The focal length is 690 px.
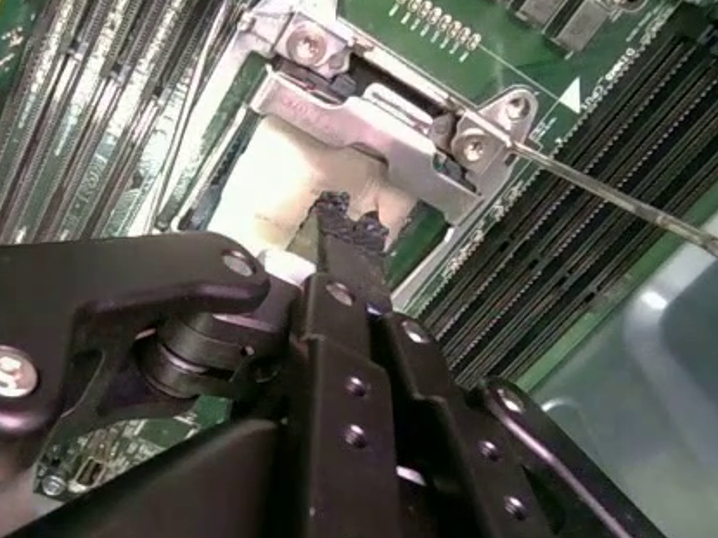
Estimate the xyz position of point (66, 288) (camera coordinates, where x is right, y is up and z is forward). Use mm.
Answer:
(-37, -2, 84)

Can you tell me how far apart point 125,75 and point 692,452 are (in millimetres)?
157

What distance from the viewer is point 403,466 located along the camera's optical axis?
10.1 centimetres

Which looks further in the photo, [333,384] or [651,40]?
[651,40]

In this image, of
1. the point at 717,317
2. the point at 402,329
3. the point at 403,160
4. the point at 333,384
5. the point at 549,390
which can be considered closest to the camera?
the point at 333,384

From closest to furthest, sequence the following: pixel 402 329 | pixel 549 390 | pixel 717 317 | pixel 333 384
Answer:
pixel 333 384, pixel 402 329, pixel 717 317, pixel 549 390

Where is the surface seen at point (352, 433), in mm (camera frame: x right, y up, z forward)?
(-1, -20, 83)

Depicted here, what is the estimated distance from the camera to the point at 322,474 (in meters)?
0.072

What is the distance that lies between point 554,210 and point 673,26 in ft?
0.159

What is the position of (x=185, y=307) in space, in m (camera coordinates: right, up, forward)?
(-0.026, -0.006, 0.099)

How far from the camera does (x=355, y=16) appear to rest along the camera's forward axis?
6.09 inches

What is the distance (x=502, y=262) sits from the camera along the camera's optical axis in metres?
0.191

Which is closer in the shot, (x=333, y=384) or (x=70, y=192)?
(x=333, y=384)

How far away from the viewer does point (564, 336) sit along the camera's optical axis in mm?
205

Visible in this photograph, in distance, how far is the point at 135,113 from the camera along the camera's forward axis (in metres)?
0.159

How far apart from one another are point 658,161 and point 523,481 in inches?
4.40

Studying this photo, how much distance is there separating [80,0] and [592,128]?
0.396 feet

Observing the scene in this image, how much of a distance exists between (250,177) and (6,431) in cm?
10.8

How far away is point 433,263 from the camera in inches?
7.40

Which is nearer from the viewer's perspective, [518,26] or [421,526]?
[421,526]

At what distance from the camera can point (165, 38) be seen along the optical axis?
0.151 meters

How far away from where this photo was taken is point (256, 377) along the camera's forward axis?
0.370 feet

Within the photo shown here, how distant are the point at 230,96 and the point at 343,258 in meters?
0.049
